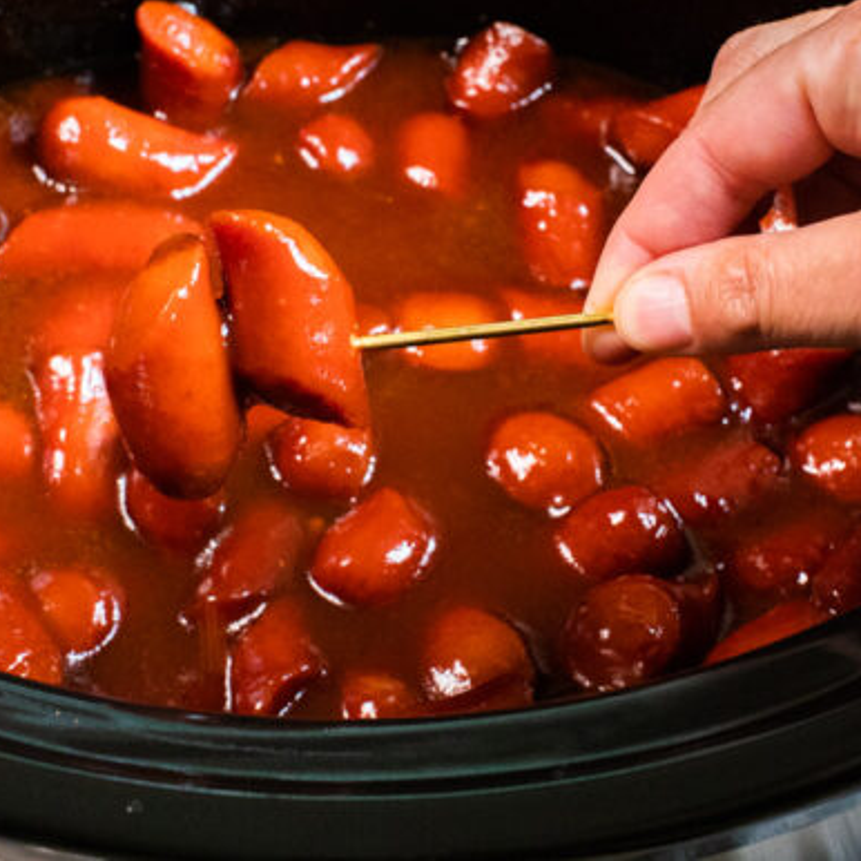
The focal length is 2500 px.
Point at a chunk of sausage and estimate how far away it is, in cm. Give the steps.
Position in the image: (175, 373)
Endpoints: (166, 244), (186, 496)
Apparent size = √((186 - 166)² + (496 - 244)²) = 253 px
Physical size ≈ 4.6 cm
Distance = focal length · physical size / apparent size = 2500 · 4.6 / 253 = 45.5 cm
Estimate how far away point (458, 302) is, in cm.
58.1
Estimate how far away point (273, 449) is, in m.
0.544
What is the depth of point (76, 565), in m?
0.525
